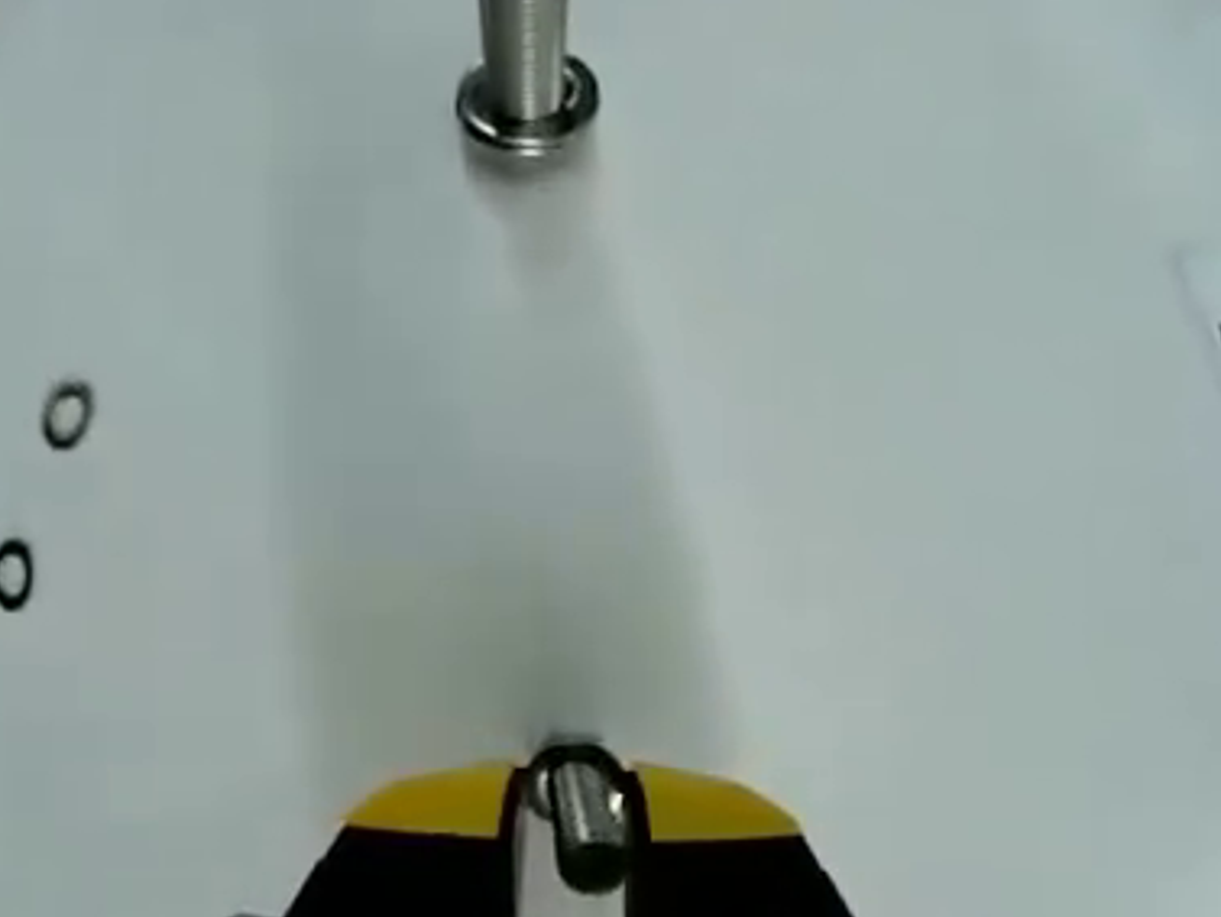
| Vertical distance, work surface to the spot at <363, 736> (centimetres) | 0.0 |
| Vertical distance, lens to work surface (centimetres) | 14.6 |
